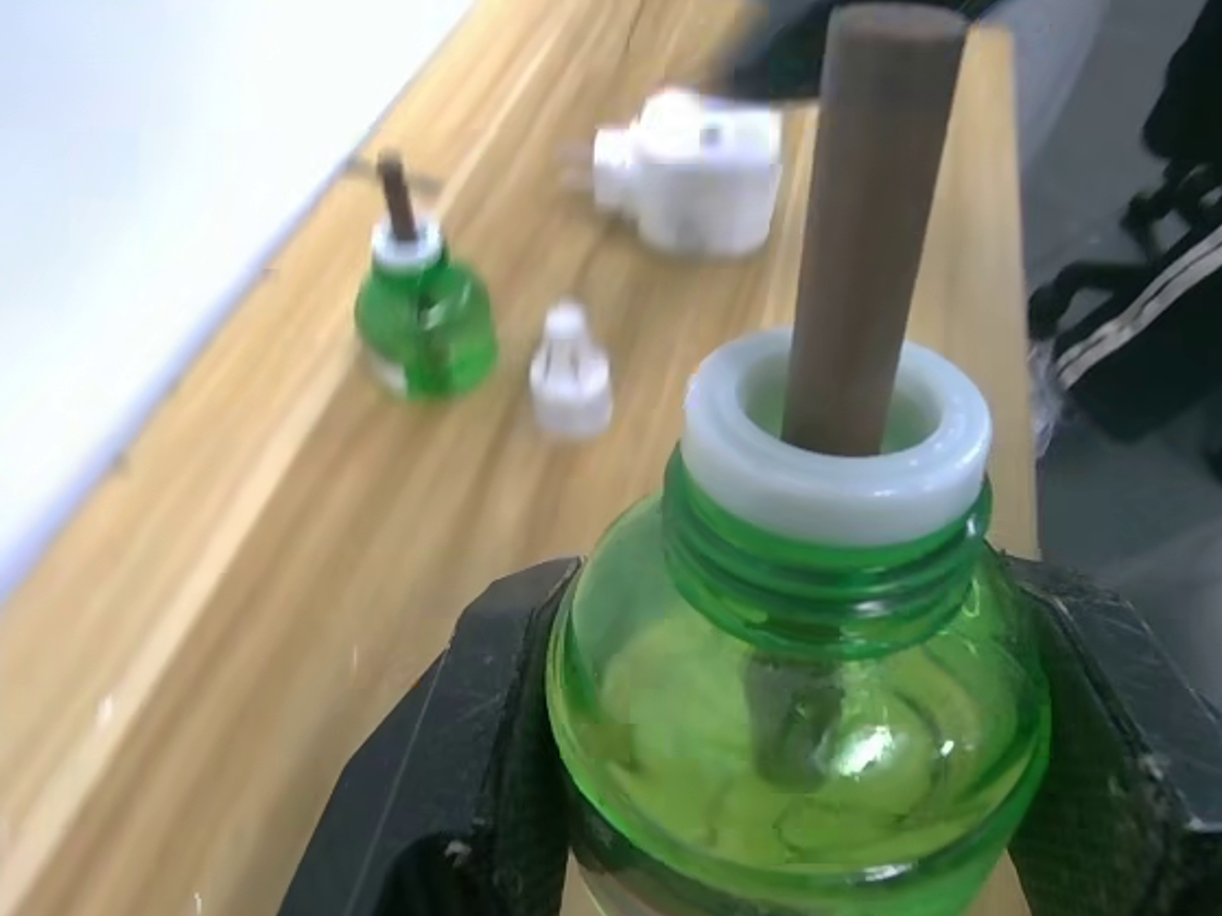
- What are the camera-frame x, y, z coordinates of the white mosquito repellent heater, in mm? The axes are x right, y down, z forward.
= -4, -128, 323
- In mm, what is the displacement from the camera's optical center to the bottle? Use the axes x right, y down, z forward.
= 7, 21, 65
